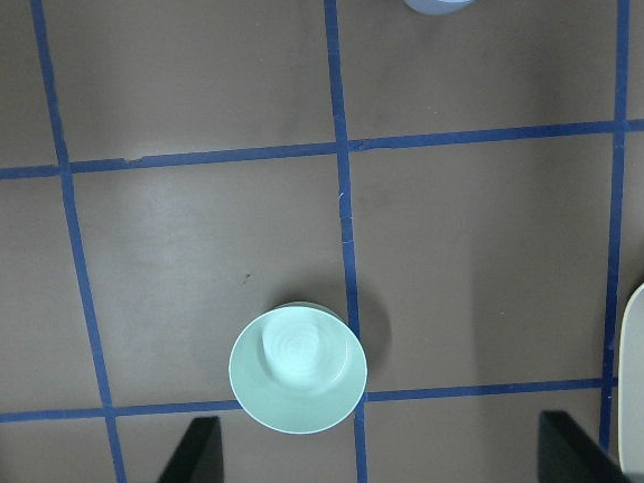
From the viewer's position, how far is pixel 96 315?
489 mm

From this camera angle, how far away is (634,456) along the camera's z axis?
0.49 m

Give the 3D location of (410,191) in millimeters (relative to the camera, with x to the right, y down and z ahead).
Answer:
(77, -44, 449)

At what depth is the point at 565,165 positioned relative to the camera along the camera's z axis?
43.8 cm

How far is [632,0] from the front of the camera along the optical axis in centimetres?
40.6

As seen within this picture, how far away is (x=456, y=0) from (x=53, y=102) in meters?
0.34

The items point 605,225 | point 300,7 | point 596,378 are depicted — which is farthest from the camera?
point 596,378

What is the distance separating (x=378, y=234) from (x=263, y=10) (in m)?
0.21

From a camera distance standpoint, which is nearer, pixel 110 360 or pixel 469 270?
pixel 469 270

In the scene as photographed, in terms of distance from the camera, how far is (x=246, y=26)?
42.4 centimetres

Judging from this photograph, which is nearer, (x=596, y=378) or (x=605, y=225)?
(x=605, y=225)

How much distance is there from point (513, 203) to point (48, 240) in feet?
1.36

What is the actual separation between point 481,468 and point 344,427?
143mm

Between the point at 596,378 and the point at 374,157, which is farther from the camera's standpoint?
the point at 596,378

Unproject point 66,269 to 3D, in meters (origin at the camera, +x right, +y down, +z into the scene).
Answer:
(-0.232, 0.025, 0.480)

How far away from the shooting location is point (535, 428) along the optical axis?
496mm

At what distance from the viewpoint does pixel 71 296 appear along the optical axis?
0.48 meters

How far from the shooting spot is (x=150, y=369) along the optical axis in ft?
1.64

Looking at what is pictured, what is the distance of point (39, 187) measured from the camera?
46.3 centimetres

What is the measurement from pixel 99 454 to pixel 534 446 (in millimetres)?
429

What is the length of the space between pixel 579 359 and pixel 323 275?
0.25 m

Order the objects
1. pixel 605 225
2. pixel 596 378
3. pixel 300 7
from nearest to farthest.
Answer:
1. pixel 300 7
2. pixel 605 225
3. pixel 596 378

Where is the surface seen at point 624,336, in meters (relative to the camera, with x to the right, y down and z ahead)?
(0.274, 0.086, 0.463)
